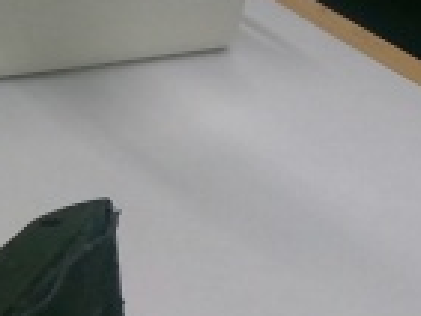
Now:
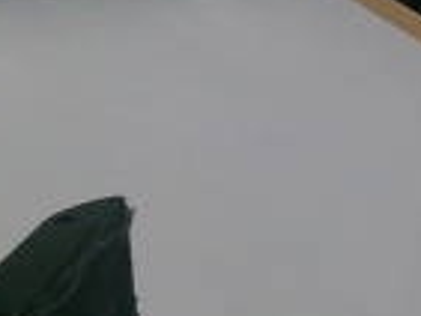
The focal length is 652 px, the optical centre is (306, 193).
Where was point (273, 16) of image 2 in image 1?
[319, 90]
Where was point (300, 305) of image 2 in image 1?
out of view
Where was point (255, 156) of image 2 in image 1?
[312, 233]
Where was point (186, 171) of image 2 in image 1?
[248, 250]
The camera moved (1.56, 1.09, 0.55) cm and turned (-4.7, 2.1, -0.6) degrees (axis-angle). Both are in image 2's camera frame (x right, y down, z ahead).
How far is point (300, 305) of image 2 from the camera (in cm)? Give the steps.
In image 1: out of view, so can't triangulate
Depth by eye ~ 24.3 cm
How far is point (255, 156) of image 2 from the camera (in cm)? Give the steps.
In image 1: (312, 233)
Lens distortion: small
Without the rotation = (312, 233) rotated by (4.7, -2.1, 0.6) degrees = (288, 179)
Shift in x = 288 - 255 = 33 px
Pixels from centre = 288 - 306 = -18 px
Depth = (focal length * move right - pixels from centre * move ahead) / shift = (652 * 1.56 - (-18) * 0.55) / 33 = (1017.12 - (-9.9)) / 33 = 1027.02 / 33 = 31.1 cm
